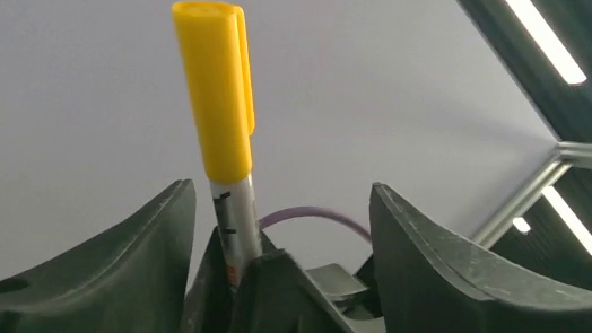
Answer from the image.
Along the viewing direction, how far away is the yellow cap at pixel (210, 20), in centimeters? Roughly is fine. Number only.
9

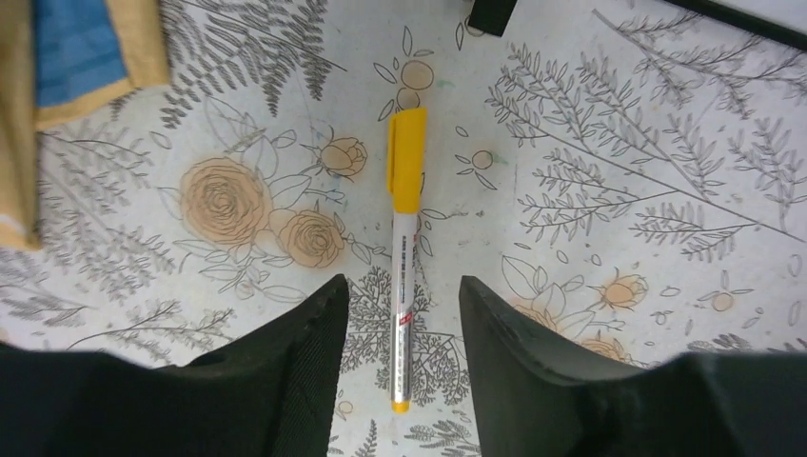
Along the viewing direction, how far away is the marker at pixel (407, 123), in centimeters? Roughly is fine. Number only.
16

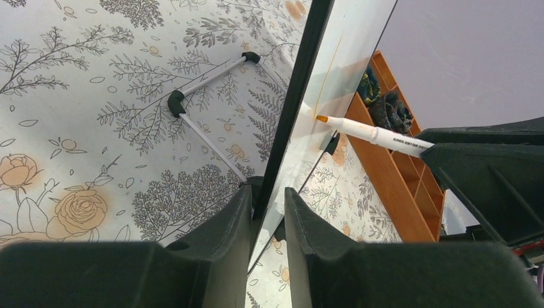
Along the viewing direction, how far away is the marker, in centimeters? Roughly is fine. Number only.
16

